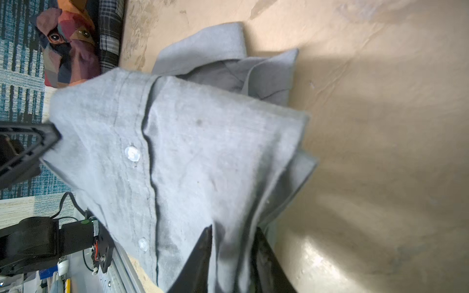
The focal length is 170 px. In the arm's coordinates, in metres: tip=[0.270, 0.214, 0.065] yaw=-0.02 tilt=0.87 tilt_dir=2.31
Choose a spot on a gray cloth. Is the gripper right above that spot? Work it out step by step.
Gray cloth: at (196, 151)
Where the gripper would land: (230, 239)
Offset right in the image ≈ -0.014 m
Offset up in the image ≈ 0.048 m
Image right, in the arm's axes = (cos(yaw), sin(yaw)) = (cos(-0.02), sin(-0.02)) = (1.000, -0.020)
Image up, in the arm's axes = (-sin(yaw), cos(yaw)) = (0.020, 1.000)
Move = offset right × image right + offset up × image up = -0.014 × (1.000, -0.020) + 0.048 × (0.020, 1.000) = (-0.013, 0.048) m
Goal = tip + move = (0.270, 0.214) + (-0.013, 0.048) = (0.257, 0.262) m
Distance to move = √((-0.013)² + 0.048²) = 0.050 m
Lined up (within 0.02 m)? 0.050 ≥ 0.02, so no
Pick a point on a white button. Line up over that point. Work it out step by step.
White button: at (132, 153)
Where the gripper would land: (230, 239)
Offset right in the image ≈ -0.076 m
Offset up in the image ≈ 0.048 m
Image right, in the arm's axes = (cos(yaw), sin(yaw)) = (cos(-0.02), sin(-0.02)) = (1.000, -0.020)
Image up, in the arm's axes = (-sin(yaw), cos(yaw)) = (0.020, 1.000)
Move = offset right × image right + offset up × image up = -0.076 × (1.000, -0.020) + 0.048 × (0.020, 1.000) = (-0.075, 0.050) m
Goal = tip + move = (0.270, 0.214) + (-0.075, 0.050) = (0.195, 0.264) m
Distance to move = √((-0.075)² + 0.050²) = 0.090 m
Lined up before the move (within 0.02 m)? 0.090 ≥ 0.02, so no
